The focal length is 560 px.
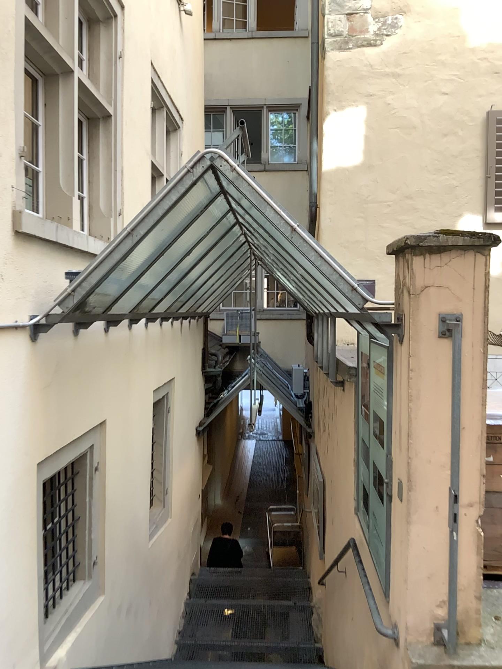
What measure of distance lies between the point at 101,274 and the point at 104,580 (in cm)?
263

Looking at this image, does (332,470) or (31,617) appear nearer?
(31,617)

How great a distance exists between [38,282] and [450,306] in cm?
205

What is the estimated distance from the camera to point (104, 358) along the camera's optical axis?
4.09 m

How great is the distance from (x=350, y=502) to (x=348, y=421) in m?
0.62

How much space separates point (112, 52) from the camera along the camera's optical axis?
469 centimetres

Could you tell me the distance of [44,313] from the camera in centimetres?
288

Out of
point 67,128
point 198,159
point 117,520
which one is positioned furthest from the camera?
point 117,520

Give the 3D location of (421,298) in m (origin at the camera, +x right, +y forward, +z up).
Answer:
(0.73, 2.41, 0.16)

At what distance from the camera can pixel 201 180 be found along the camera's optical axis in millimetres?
3033

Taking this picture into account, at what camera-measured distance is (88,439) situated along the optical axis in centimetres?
369

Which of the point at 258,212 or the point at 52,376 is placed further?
the point at 52,376

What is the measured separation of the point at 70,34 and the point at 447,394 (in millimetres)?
3273

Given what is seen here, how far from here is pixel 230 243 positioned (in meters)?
4.39

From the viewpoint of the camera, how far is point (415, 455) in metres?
2.47

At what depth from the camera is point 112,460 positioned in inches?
178

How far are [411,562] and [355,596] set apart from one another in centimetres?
166

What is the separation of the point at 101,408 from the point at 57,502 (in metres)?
0.70

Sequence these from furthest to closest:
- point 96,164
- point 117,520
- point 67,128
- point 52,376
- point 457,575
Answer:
point 117,520, point 96,164, point 67,128, point 52,376, point 457,575

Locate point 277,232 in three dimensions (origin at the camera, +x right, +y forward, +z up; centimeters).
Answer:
(14, 295, 53)

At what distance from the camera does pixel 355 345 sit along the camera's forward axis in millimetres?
4373

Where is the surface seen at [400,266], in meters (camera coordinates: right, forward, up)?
(0.64, 2.42, 0.29)
